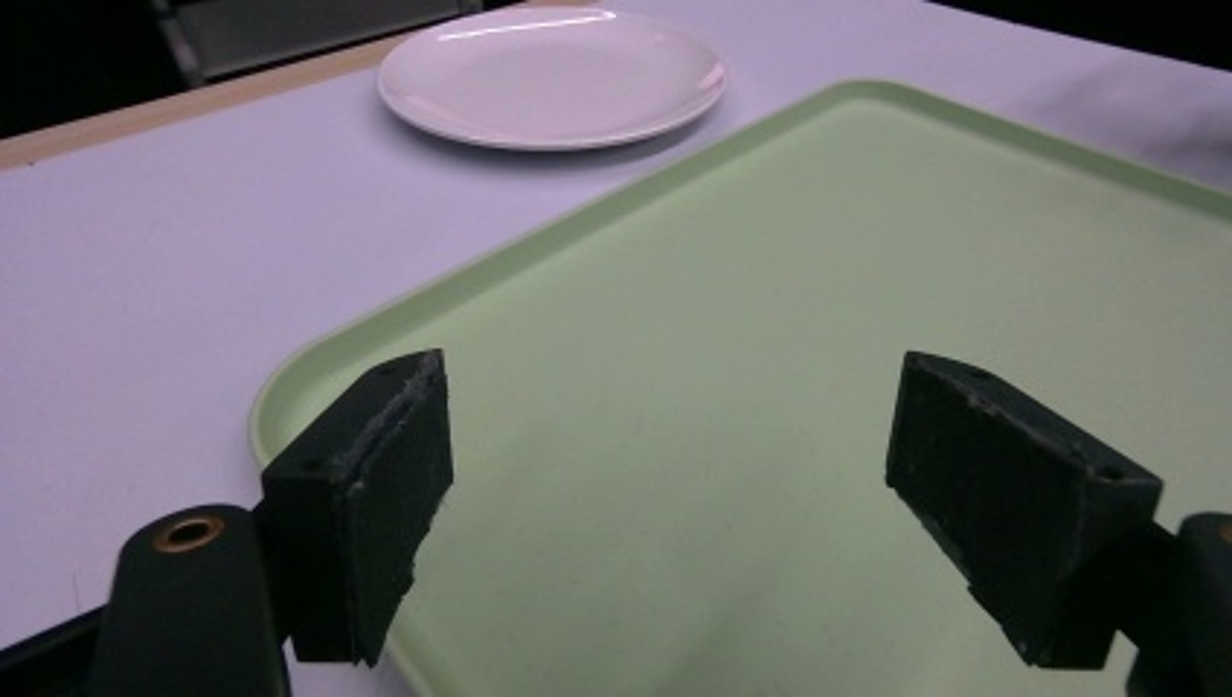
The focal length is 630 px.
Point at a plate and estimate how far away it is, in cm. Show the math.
Location: (553, 76)
Endpoints: (376, 78), (724, 78)
Apparent size = 724 − 376 = 348 px
Actual size ≈ 20.2 cm
Depth = focal length × actual size / apparent size = 630 × 20.2 / 348 = 36.6 cm
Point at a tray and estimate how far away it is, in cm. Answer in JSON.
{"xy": [815, 361], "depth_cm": 22.8}
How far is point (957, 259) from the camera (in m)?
0.273
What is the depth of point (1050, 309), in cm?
25.2
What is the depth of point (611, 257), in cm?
26.7
